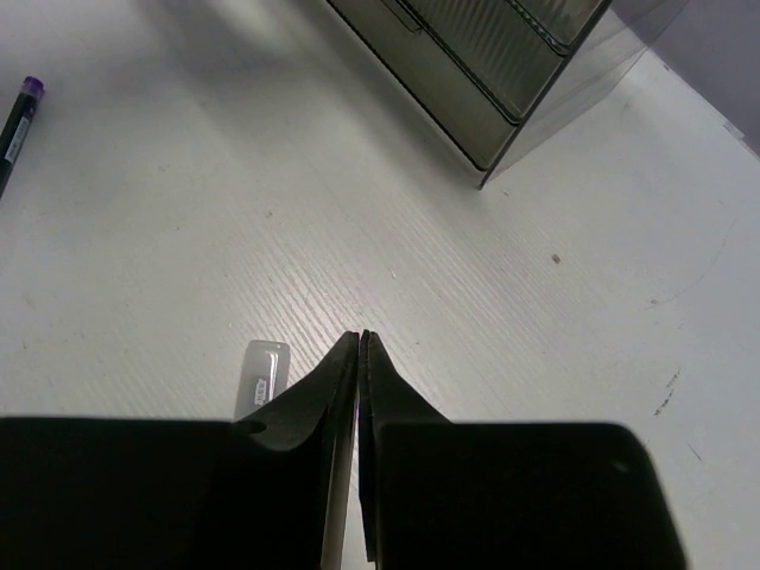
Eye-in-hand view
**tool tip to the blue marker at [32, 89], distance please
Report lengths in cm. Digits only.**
27.5

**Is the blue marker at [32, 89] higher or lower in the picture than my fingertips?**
higher

